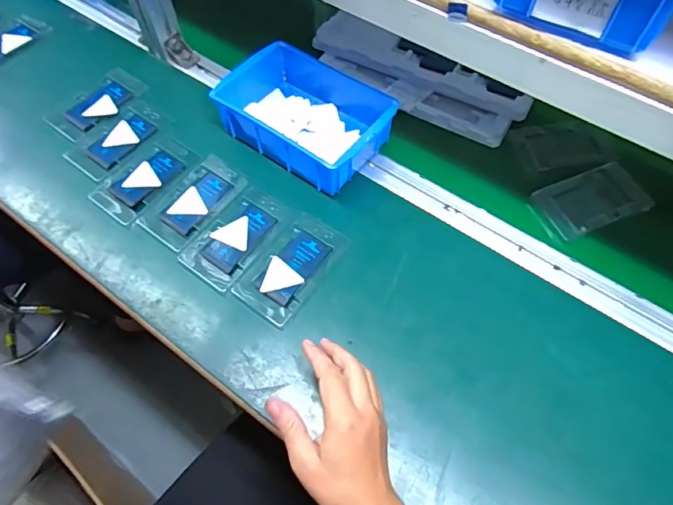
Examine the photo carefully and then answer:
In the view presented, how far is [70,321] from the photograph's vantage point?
48.42 inches

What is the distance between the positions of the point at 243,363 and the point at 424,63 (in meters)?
0.477

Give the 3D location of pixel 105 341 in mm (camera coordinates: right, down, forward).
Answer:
(-627, 243, 1290)

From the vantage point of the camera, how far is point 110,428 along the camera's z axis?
127.7 cm

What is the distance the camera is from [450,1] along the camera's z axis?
0.402 metres

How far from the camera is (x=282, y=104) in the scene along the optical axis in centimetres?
63.3

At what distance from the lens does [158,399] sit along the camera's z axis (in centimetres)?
134.2

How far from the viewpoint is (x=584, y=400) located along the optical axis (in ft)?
1.496

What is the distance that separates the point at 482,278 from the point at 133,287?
0.382 meters

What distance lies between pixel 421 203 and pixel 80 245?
403 millimetres

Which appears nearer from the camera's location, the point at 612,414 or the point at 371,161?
the point at 612,414

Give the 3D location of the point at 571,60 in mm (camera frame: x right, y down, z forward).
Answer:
(185, -151, 374)

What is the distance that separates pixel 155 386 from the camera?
1345 millimetres

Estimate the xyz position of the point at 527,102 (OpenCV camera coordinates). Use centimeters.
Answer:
(25.1, -19.6, 62.3)

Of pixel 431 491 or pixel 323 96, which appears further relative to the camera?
pixel 323 96

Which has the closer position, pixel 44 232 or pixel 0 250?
pixel 44 232

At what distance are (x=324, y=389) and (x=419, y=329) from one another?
14.3 cm

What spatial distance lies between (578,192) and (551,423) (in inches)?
11.00

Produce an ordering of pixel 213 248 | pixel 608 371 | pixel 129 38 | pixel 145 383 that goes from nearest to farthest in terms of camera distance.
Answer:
1. pixel 608 371
2. pixel 213 248
3. pixel 129 38
4. pixel 145 383

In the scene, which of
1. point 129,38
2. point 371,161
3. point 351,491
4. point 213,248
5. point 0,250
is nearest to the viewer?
point 351,491

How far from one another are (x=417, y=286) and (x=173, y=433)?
1.098 meters

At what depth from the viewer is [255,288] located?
0.512 m

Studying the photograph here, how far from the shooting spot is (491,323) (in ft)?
1.610
